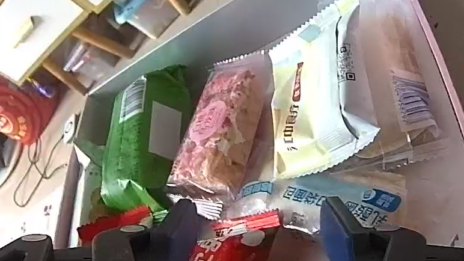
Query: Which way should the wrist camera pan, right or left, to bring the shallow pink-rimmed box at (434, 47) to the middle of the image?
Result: right
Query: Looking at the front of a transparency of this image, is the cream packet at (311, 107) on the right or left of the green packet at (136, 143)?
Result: right
